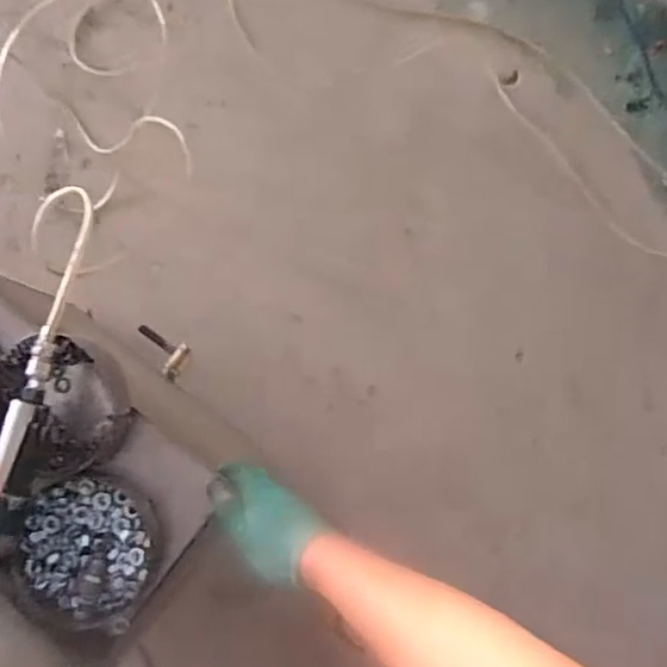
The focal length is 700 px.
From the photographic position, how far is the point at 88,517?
2.037ft

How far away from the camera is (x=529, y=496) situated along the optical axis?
140.7cm

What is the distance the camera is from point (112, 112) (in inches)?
57.83

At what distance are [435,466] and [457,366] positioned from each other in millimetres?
201

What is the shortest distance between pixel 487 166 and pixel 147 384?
0.729m

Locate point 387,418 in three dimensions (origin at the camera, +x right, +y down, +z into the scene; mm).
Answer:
(96, 168, 1383)

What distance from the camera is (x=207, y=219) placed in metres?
1.360

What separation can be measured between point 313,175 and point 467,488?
2.210 feet

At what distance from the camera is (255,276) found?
1354 millimetres

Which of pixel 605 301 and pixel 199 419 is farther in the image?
pixel 605 301

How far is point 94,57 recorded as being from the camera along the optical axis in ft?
4.932

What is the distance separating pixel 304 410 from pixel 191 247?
0.393m

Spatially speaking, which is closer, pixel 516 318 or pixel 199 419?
pixel 199 419

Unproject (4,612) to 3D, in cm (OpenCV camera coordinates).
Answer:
(-31.0, 26.4, 60.5)

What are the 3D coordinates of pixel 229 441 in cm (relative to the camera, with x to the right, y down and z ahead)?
(-19.8, 20.1, 126.9)

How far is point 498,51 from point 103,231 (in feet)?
2.797

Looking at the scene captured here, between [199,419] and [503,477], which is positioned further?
[503,477]

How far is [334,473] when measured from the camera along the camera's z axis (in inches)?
54.21

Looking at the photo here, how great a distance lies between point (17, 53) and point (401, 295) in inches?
37.69

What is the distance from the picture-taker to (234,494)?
64.4 cm

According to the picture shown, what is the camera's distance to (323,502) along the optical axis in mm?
1376
